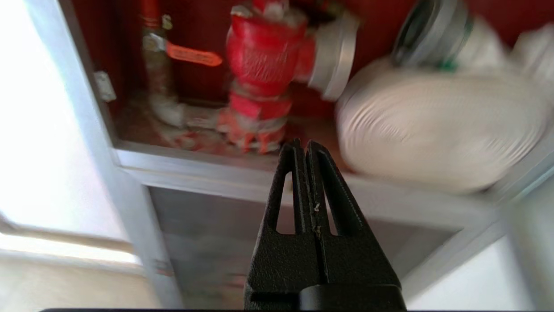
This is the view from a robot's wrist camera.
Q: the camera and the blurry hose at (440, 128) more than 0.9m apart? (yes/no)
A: No.
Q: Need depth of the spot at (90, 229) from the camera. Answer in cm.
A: 105.5cm.
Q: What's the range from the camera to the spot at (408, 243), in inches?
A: 22.0in.
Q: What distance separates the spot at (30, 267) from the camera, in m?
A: 1.176m.
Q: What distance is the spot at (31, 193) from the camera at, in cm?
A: 91.7cm.
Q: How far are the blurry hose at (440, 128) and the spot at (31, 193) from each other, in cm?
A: 114.1cm.
